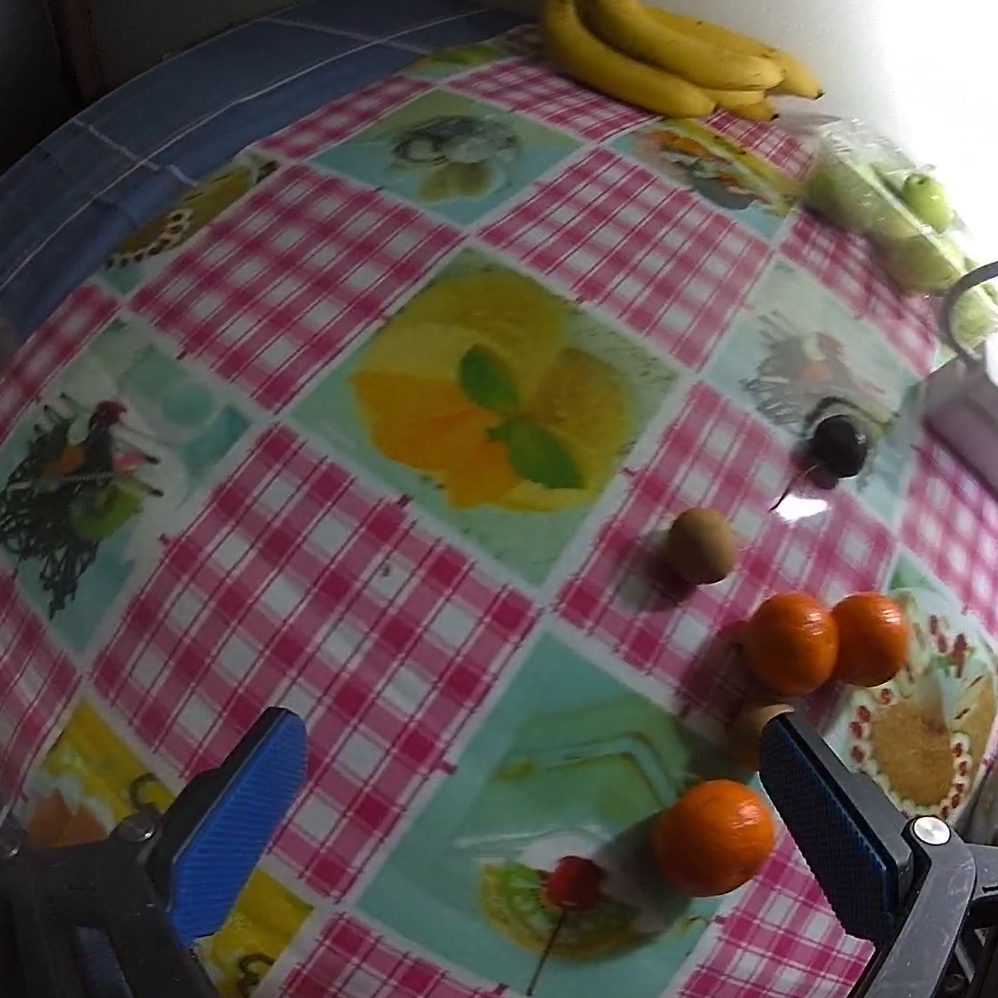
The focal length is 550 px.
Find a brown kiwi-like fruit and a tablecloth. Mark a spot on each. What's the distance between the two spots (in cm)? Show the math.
Brown kiwi-like fruit: at (699, 546), depth ≈ 17.3 cm
Tablecloth: at (378, 603), depth ≈ 17.1 cm
Offset in the image plane ≈ 10.6 cm
Depth offset = 17.3 − 17.1 = 0.2 cm
Distance = √(offset in the image plane² + depth offset²) = √(10.6² + 0.2²) = 10.6 cm
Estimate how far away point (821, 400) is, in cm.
22.6
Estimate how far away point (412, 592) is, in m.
0.17
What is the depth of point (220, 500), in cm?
17.1
